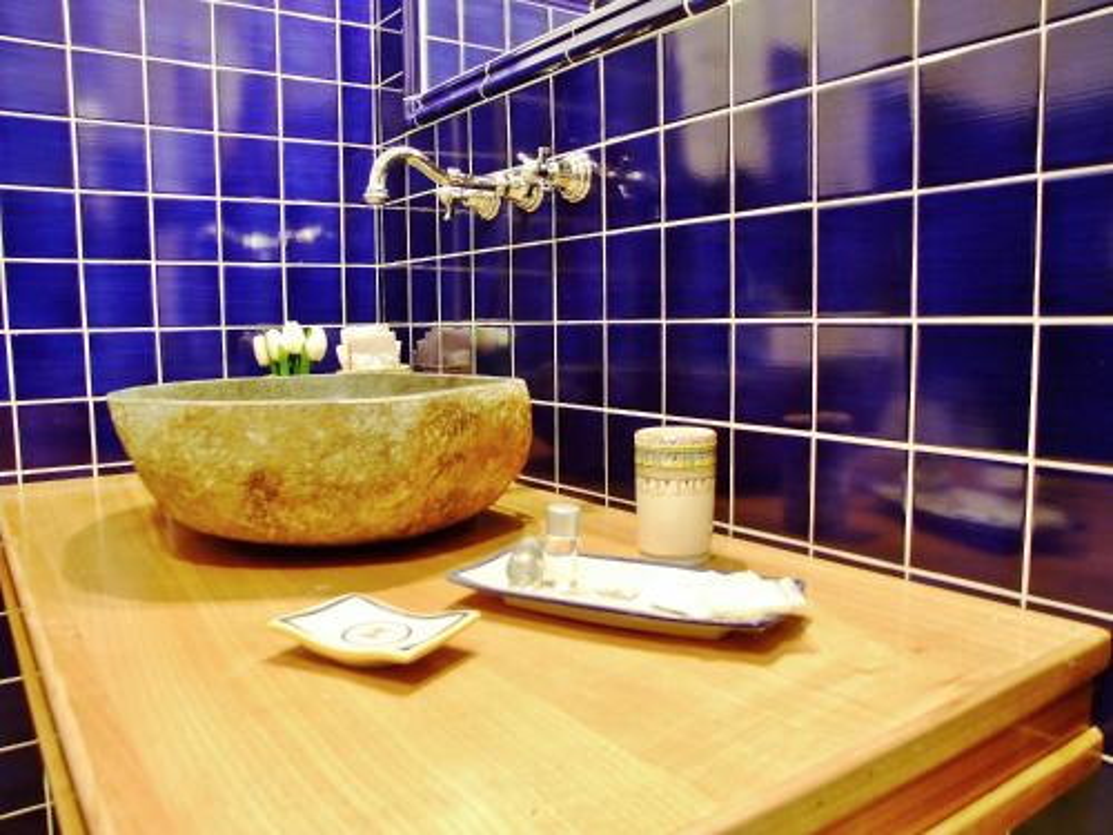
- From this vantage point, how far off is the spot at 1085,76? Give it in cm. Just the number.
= 85.8
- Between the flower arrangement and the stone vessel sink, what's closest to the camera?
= stone vessel sink
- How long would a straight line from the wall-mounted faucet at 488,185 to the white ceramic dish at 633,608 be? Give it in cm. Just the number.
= 62.9
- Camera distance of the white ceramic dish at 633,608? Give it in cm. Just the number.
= 85.5
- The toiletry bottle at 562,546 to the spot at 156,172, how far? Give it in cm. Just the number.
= 87.7
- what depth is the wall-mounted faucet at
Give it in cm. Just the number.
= 134.1
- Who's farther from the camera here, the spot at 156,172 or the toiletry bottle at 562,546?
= spot at 156,172
